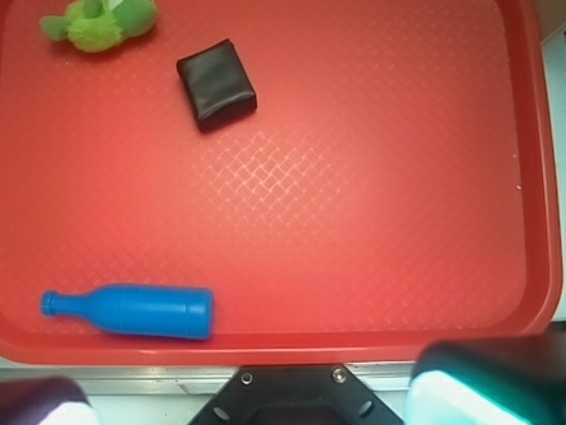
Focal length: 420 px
Input: If this image were projected onto a thin translucent screen, which side of the black block near [216, 82] would the green animal seem to be on, right or left, to someone standing beside the projector?
Output: Left.
Input: Approaching the black block near [216, 82] to sweep it apart from the green animal: come at it from the left or right, in camera terms?
Output: Left.
Input: Turn the image upside down: which of the black block near [216, 82] or the green animal would now appear lower?
Output: The green animal.
Input: Reading the picture upward from its lower edge, which comes last, the blue bottle near [135, 311] or the black block near [216, 82]?
Output: The black block.
Input: Is the blue bottle near [135, 311]'s pixel x-coordinate less than half the image width?
Output: Yes.
Input: If this photo were flipped upside down, would the green animal appear below the blue bottle near [135, 311]?
Output: Yes.
